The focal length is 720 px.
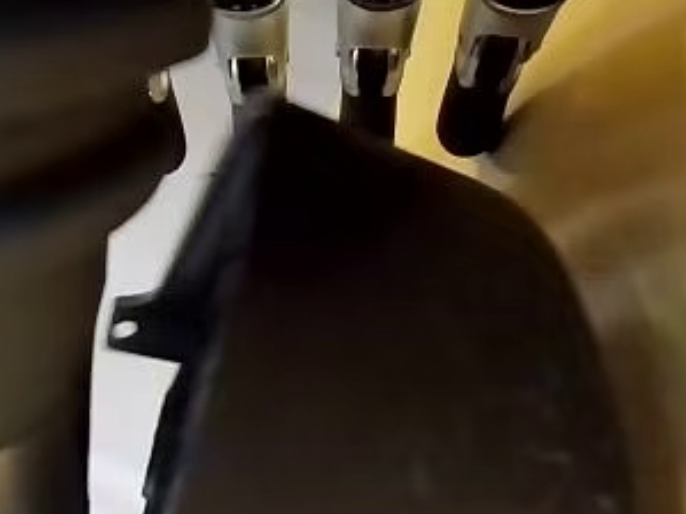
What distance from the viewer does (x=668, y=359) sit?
3.58 inches

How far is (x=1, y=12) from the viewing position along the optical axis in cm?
4.8

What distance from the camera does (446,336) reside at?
0.088 m

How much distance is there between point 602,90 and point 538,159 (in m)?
0.015

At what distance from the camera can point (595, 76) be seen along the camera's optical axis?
12.1 centimetres

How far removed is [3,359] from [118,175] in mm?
19

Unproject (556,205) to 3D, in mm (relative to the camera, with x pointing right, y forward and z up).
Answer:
(35, 118, 8)

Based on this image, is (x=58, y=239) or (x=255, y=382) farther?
(x=255, y=382)

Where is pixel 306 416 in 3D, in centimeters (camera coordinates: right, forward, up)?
(-0.4, 7.8, -1.7)

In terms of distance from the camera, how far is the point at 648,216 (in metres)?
0.100

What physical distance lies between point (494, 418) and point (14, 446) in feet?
0.168

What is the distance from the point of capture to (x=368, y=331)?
0.085m

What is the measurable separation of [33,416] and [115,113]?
1.17 inches

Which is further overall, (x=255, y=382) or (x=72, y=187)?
(x=255, y=382)

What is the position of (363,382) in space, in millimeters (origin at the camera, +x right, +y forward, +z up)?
(2, 81, -14)

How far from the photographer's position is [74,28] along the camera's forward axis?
5.1 cm

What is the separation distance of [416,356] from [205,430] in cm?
2.6

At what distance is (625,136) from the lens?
110 mm

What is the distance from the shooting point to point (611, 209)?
0.107m

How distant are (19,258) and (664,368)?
7.6 centimetres
